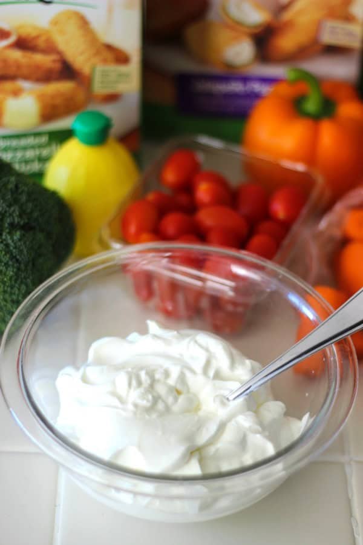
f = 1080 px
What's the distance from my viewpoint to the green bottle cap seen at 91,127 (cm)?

The green bottle cap seen at 91,127 has a depth from the camera of 69.7 cm.

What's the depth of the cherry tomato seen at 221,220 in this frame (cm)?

The cherry tomato seen at 221,220 sits 69.5 cm from the camera.

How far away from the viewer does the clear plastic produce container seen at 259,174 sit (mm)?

The distance from the camera to the clear plastic produce container seen at 259,174 is 774 mm.

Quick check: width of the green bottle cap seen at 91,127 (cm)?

The breadth of the green bottle cap seen at 91,127 is about 2.5 cm.

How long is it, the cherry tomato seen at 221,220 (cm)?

The longest visible dimension of the cherry tomato seen at 221,220 is 3.5 cm.

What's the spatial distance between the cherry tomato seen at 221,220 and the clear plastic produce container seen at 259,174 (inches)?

Measured in 3D, the distance from the cherry tomato seen at 221,220 to the clear plastic produce container seen at 259,174 is 3.6 in.

